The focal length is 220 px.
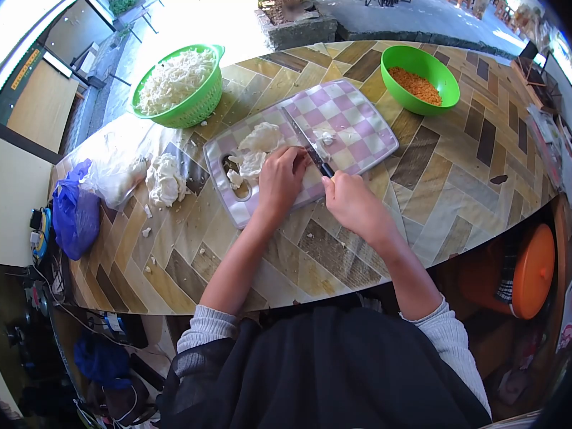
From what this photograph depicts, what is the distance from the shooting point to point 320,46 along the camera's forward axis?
46.1cm

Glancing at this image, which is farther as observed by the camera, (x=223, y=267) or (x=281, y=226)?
(x=281, y=226)

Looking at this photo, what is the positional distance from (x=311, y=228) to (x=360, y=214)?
0.416 ft

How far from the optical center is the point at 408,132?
15.55 inches

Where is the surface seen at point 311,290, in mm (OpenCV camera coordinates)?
(45, 130, 360)

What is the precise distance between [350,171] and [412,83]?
0.943 ft

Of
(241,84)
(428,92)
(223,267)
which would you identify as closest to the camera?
(223,267)

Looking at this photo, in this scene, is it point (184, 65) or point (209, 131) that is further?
point (209, 131)

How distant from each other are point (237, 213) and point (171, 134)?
0.287 metres

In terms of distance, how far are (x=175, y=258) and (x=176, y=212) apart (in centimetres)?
9.5

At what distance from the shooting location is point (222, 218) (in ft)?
1.325

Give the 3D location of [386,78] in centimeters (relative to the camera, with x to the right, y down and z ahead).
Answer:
(20.7, -27.1, 34.8)

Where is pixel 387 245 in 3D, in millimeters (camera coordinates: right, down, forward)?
(127, 39, 252)

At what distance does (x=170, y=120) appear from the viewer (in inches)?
14.67

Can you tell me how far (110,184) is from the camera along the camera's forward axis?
41.2 centimetres

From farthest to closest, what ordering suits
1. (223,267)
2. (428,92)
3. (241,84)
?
(241,84), (428,92), (223,267)

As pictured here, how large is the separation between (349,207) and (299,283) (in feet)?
0.545

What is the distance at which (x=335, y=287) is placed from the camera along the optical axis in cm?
35.5

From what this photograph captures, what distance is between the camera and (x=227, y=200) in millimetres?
394

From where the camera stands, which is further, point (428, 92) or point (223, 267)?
point (428, 92)

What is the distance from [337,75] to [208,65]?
0.295 m

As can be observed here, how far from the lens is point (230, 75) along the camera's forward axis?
476 millimetres

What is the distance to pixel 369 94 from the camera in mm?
416
